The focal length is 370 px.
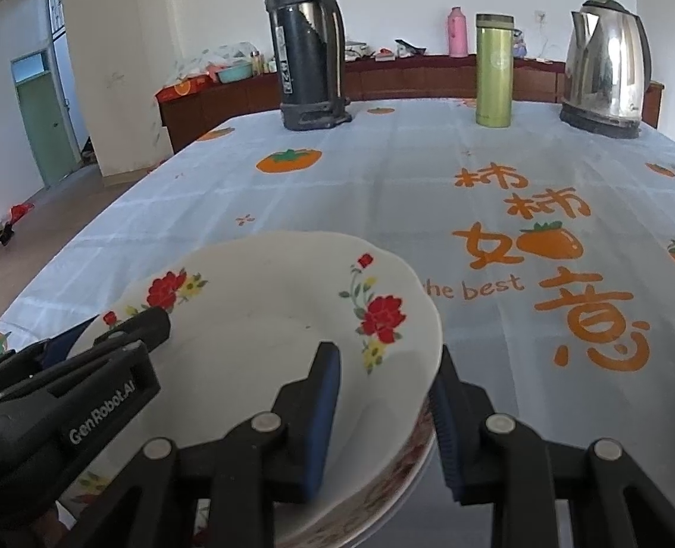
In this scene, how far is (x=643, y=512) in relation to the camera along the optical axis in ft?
0.13

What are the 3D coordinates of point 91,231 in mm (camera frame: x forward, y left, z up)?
(408, 334, 53)

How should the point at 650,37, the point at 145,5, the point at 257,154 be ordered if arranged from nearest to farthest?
the point at 257,154 → the point at 650,37 → the point at 145,5

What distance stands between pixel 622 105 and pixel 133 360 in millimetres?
693

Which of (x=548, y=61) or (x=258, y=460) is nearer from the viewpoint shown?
(x=258, y=460)

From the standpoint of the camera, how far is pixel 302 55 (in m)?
0.51

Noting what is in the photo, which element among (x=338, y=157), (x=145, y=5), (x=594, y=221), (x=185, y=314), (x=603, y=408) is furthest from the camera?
(x=145, y=5)

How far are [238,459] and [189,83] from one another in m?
2.77

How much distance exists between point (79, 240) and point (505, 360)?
1.630ft

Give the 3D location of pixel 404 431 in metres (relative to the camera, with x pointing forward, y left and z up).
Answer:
(0.093, -0.017, -0.043)

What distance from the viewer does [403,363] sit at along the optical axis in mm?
114

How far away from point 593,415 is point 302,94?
0.58 metres

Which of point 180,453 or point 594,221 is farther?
point 594,221

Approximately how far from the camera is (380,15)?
2.03 meters

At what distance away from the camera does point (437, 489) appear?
127 mm

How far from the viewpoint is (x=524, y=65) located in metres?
1.75

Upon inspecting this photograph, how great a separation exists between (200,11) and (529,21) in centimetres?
248.1

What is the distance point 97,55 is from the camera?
2524 millimetres

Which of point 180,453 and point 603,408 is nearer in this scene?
point 180,453

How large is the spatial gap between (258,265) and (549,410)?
0.541 ft

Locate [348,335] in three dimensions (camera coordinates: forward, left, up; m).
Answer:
(0.152, -0.004, -0.026)

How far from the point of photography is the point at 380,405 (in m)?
0.11

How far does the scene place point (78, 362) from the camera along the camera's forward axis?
10.0cm
